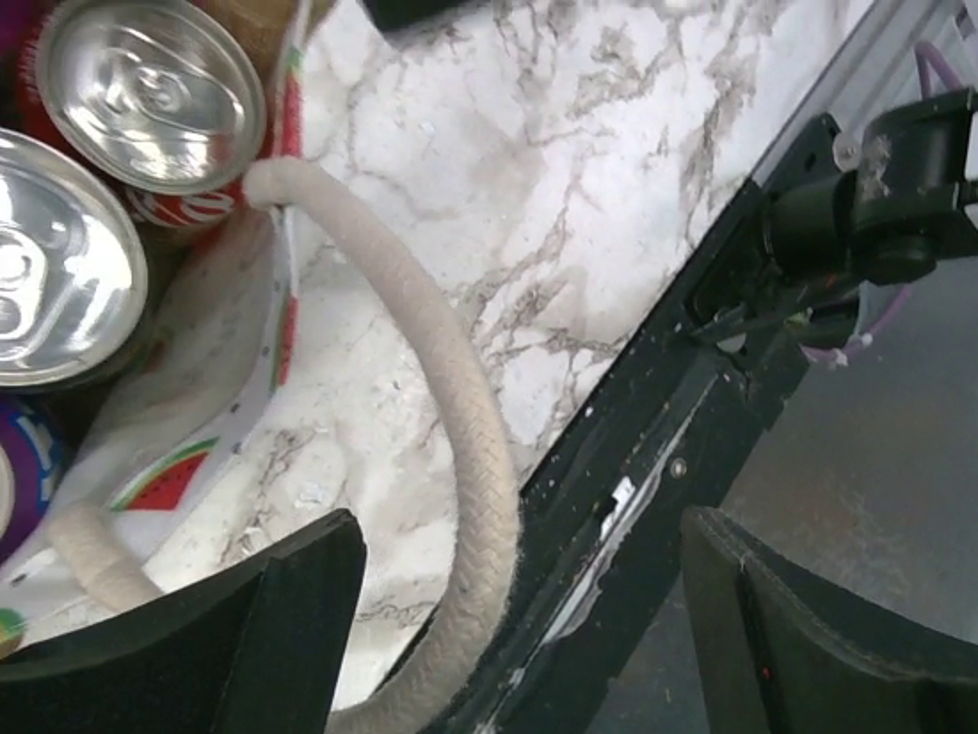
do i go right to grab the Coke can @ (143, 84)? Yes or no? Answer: no
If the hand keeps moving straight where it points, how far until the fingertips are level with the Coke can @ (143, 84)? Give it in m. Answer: approx. 0.110m
